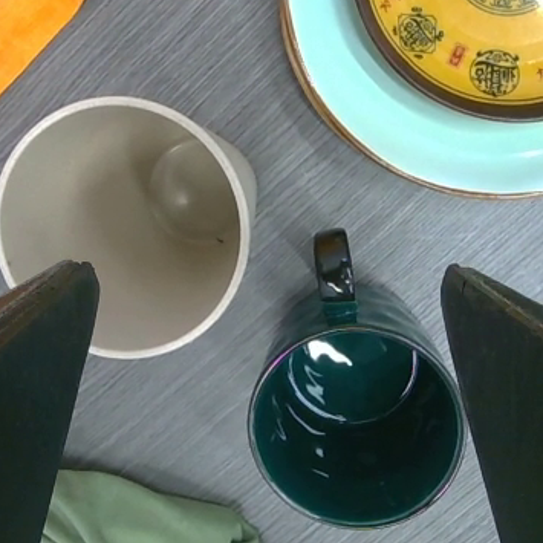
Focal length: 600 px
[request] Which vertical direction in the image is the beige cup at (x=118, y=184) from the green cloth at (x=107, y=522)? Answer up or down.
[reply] up
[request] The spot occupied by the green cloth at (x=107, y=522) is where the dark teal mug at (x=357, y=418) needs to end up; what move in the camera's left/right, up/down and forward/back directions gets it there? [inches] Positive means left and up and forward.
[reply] (5.3, -2.3, 0.1)
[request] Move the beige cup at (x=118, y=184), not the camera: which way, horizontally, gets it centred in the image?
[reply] right
